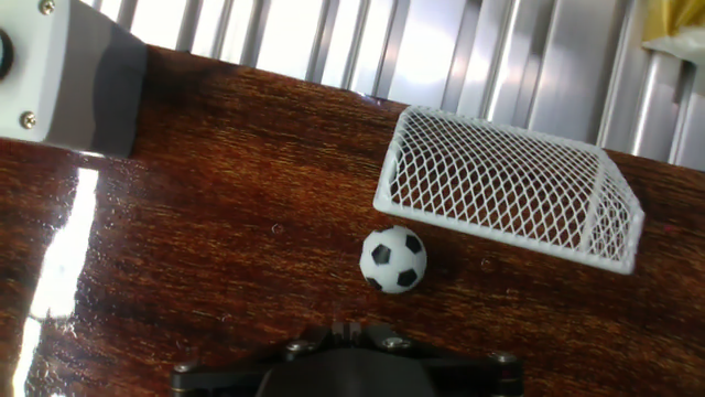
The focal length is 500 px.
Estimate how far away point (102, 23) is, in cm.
25.1
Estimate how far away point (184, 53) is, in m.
0.296
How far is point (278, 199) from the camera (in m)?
0.288
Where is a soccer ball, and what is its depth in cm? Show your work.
Pixel: (392, 259)
Opposite edges: (360, 259), (425, 259)
Size in the image = 425 - 360 = 65 px
True size: about 3.3 cm
Distance = focal length * true size / size in the image = 500 * 3.3 / 65 = 25.4 cm
